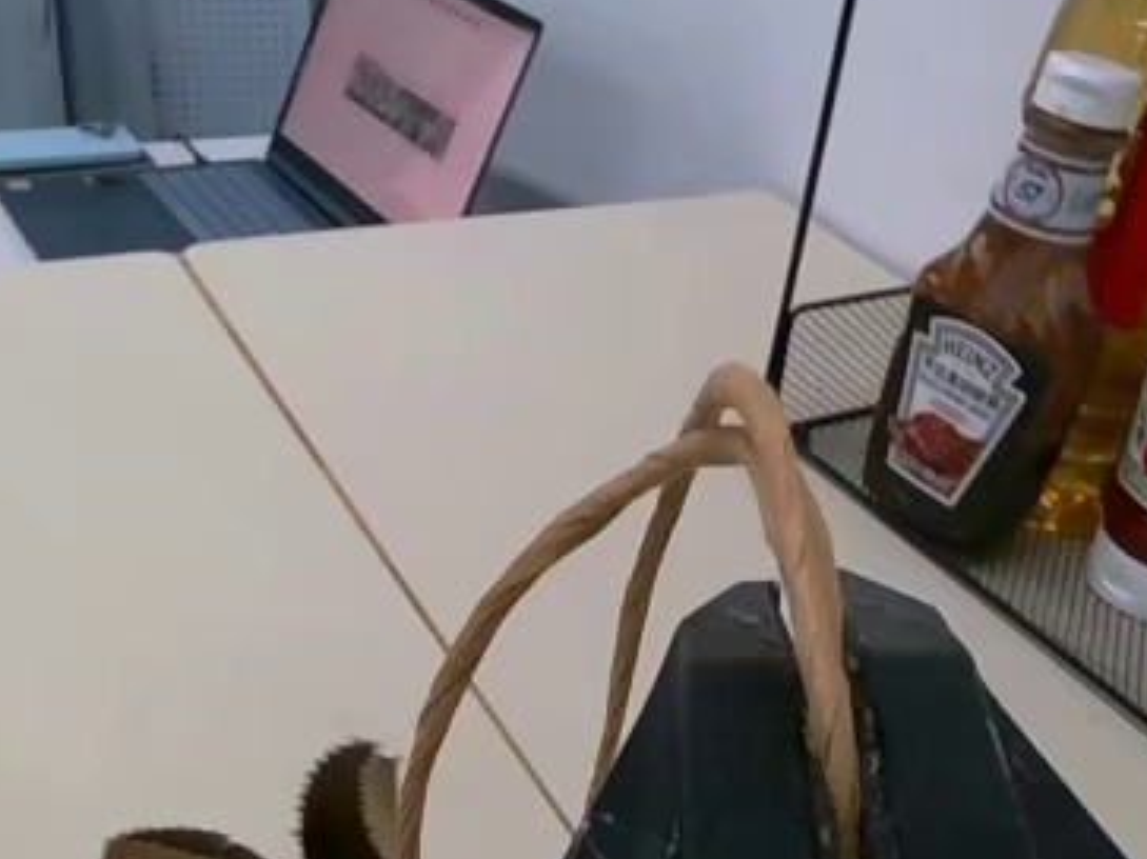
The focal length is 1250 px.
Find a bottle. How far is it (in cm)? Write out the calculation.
Position in the image: (993, 355)
Endpoints: (938, 537), (1087, 54)
Span in pixels = sqrt((1087 - 938)^2 + (537 - 54)^2) = 505 px
Actual span ≈ 19.7 cm
Depth = focal length * actual span / span in pixels = 1250 * 19.7 / 505 = 48.8 cm
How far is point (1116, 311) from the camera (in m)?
0.492
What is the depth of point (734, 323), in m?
0.693
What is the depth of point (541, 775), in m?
0.393
